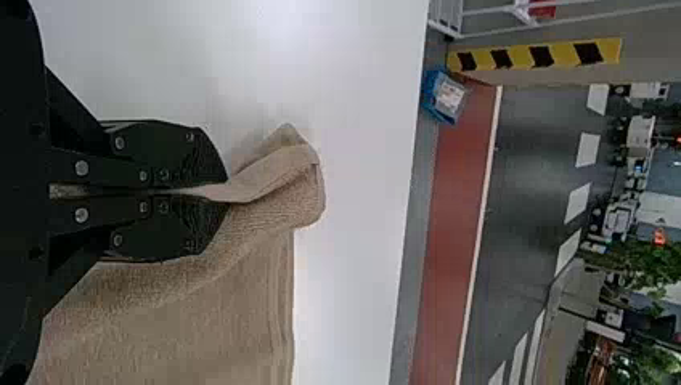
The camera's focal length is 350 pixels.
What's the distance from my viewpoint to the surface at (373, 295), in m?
about 0.40 m

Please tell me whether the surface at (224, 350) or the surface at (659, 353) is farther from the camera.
the surface at (659, 353)

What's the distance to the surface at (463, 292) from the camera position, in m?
about 2.99 m

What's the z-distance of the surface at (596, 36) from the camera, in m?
about 1.50 m

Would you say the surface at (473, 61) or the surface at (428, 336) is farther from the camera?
the surface at (428, 336)

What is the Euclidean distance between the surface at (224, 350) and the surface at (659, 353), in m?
about 13.22 m

